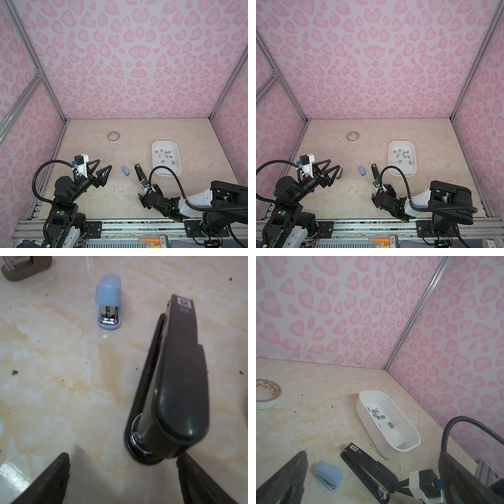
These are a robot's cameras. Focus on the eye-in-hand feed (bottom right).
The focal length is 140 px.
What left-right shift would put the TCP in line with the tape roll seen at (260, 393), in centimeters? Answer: 31.1 to the left
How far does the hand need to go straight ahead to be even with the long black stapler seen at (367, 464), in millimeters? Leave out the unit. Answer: 152
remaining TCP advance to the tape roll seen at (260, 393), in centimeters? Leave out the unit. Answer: 27.7
